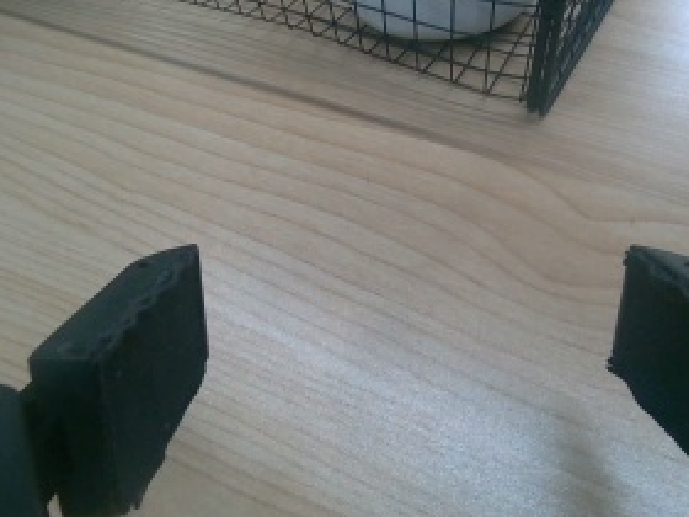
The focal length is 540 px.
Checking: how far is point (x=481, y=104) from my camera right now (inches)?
7.4
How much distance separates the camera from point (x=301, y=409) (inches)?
5.1
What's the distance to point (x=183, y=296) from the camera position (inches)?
3.4
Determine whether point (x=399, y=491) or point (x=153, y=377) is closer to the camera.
point (x=153, y=377)
